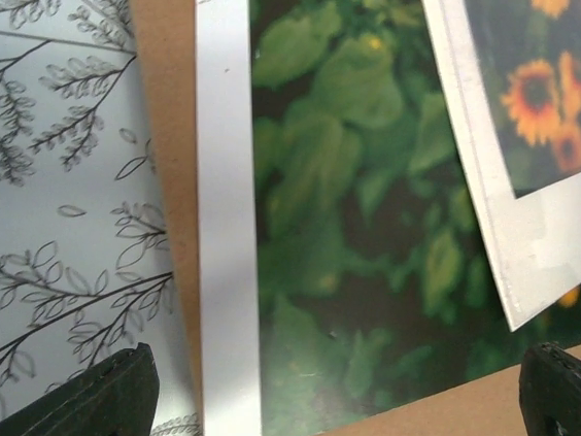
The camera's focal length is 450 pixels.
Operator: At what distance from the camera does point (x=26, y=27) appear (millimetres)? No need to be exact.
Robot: 110
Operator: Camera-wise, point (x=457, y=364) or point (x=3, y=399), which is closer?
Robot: point (x=3, y=399)
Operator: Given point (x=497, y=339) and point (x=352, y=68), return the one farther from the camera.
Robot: point (x=497, y=339)
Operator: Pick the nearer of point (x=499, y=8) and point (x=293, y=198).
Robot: point (x=293, y=198)
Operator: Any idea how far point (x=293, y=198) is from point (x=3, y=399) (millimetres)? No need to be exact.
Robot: 86
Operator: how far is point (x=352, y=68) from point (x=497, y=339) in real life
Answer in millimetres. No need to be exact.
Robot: 125
